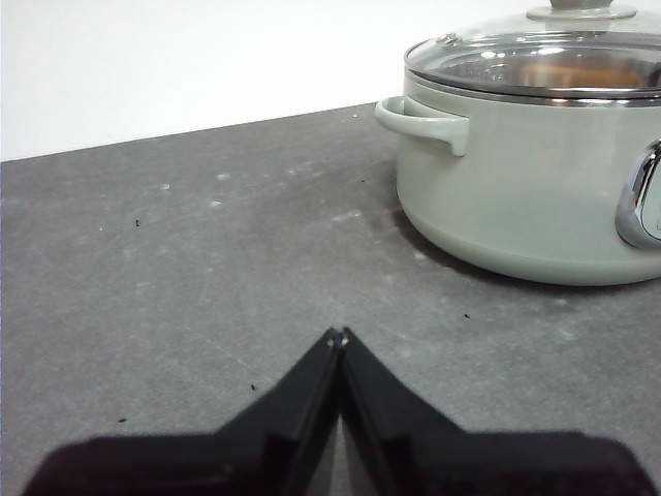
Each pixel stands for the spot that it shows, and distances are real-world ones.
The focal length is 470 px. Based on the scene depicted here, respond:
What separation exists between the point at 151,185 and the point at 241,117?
0.24 metres

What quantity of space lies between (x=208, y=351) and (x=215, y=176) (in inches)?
11.88

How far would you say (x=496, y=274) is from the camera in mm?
353

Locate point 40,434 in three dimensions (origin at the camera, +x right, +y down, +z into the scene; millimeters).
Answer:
(-162, 102, 256)

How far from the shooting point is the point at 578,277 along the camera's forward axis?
30.5 cm

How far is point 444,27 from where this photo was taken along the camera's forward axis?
779 millimetres

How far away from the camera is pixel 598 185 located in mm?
268

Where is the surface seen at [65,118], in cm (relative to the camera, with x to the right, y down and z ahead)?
(-37.8, -18.1, 65.5)

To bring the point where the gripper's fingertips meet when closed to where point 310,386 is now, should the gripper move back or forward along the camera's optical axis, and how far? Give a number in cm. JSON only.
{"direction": "back", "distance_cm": 3.8}

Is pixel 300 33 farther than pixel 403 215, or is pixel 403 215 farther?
pixel 300 33

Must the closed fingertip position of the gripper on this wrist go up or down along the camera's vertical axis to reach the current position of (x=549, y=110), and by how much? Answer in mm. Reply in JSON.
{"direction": "up", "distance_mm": 103}

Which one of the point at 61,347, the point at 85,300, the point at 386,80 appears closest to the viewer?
the point at 61,347

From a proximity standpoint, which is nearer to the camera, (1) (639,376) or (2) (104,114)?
(1) (639,376)

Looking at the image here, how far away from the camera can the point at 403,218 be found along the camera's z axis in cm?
43.8

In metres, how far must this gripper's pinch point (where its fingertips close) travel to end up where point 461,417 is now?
0.15

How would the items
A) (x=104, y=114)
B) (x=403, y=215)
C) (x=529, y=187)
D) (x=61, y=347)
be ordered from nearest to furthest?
(x=529, y=187)
(x=61, y=347)
(x=403, y=215)
(x=104, y=114)

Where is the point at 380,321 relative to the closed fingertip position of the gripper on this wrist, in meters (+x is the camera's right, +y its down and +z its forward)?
(0.029, 0.023, 0.184)

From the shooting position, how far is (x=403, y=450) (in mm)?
61

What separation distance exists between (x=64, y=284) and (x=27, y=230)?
5.08 inches

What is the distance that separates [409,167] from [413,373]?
15.6 centimetres

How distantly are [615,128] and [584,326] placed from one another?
12.4cm

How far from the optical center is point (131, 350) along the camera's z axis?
1.012 ft

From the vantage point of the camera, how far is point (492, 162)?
0.951 ft

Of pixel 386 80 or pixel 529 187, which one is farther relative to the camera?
pixel 386 80

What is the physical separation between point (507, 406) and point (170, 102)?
0.63 meters

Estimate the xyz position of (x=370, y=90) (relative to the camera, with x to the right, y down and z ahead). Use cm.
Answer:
(5.4, -26.6, 78.9)

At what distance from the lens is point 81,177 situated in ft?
1.90
